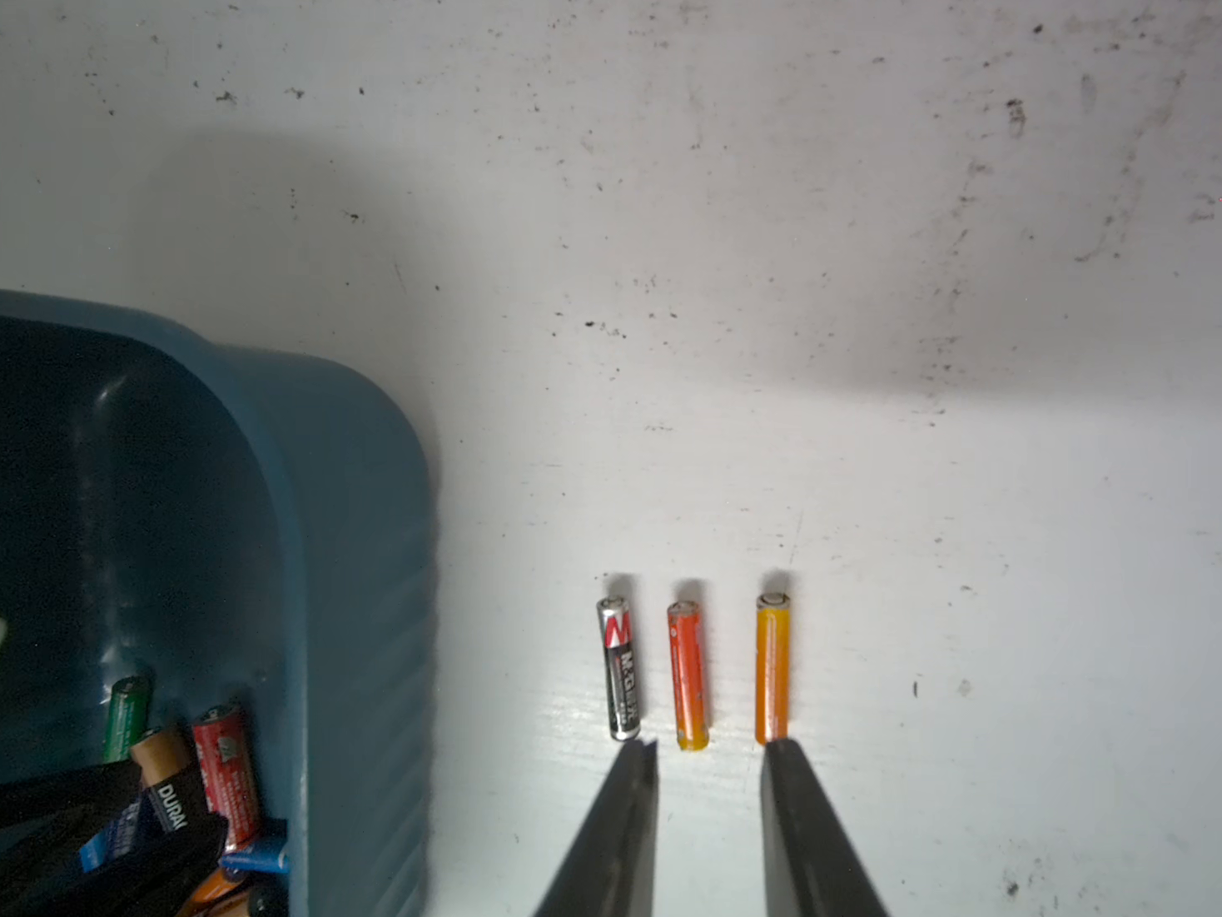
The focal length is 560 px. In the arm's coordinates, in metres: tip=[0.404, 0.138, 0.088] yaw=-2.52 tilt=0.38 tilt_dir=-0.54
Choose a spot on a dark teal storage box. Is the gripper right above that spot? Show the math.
Dark teal storage box: pixel (171, 494)
Spot straight below the gripper: (739, 594)
Gap right in the image ≈ -0.207 m
Gap up in the image ≈ 0.024 m
Image right, in the arm's axes = (cos(yaw), sin(yaw)) = (cos(-2.52), sin(-2.52)) = (-0.813, -0.582)
Image up, in the arm's axes = (-sin(yaw), cos(yaw)) = (0.582, -0.813)
Move = gap right × image right + gap up × image up = -0.207 × (-0.813, -0.582) + 0.024 × (0.582, -0.813) = (0.182, 0.101) m
Goal = tip + move = (0.404, 0.138) + (0.182, 0.101) = (0.586, 0.239) m
Distance to move = √(0.182² + 0.101²) = 0.208 m
Lined up (within 0.02 m)? 0.208 ≥ 0.02, so no
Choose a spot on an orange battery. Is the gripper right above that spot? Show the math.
Orange battery: pixel (687, 612)
Spot straight below the gripper: (739, 594)
Gap right in the image ≈ -0.015 m
Gap up in the image ≈ -0.004 m
Image right, in the arm's axes = (cos(yaw), sin(yaw)) = (cos(-2.52), sin(-2.52)) = (-0.813, -0.582)
Image up, in the arm's axes = (-sin(yaw), cos(yaw)) = (0.582, -0.813)
Move = gap right × image right + gap up × image up = -0.015 × (-0.813, -0.582) + (-0.004) × (0.582, -0.813) = (0.010, 0.012) m
Goal = tip + move = (0.404, 0.138) + (0.010, 0.012) = (0.414, 0.150) m
Distance to move = √(0.010² + 0.012²) = 0.016 m
Lined up (within 0.02 m)? 0.016 < 0.02, so yes
